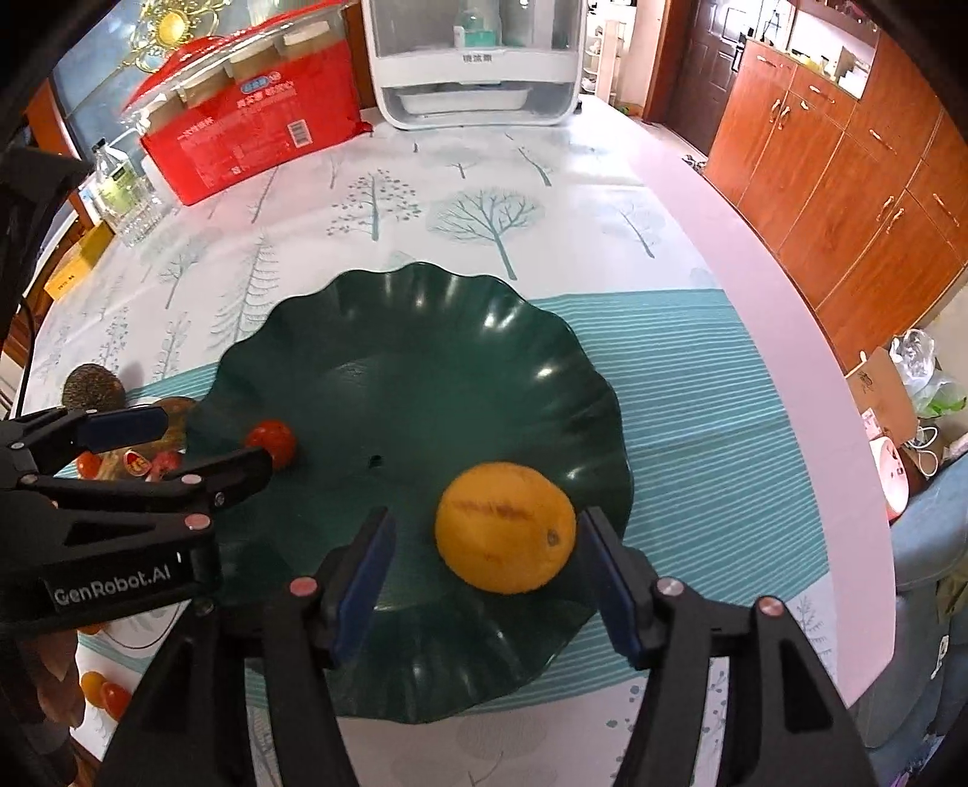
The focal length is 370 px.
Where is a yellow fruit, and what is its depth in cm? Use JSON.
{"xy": [506, 523], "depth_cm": 12.4}
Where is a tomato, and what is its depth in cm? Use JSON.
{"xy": [270, 435], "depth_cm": 16.5}
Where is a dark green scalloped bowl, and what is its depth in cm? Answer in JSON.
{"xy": [405, 378], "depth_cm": 19.7}
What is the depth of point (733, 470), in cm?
18.2
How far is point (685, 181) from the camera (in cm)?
31.6
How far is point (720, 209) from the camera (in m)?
0.297
